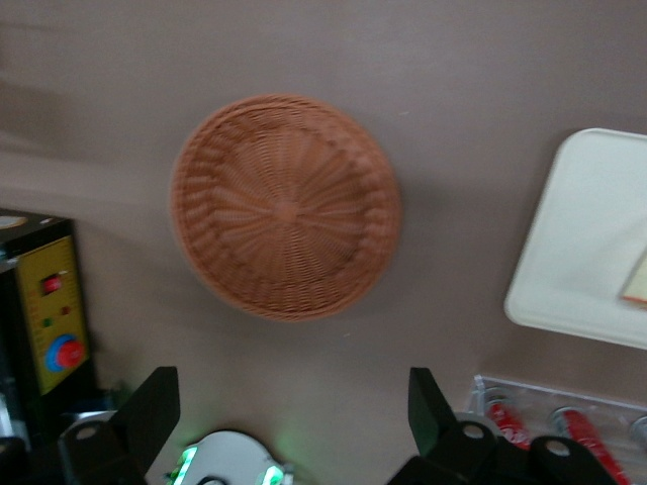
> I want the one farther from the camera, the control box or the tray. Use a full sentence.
When the control box and the tray are compared by camera distance, the farther is the control box.
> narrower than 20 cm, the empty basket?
no
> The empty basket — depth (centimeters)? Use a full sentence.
The empty basket has a depth from the camera of 53.7 cm.
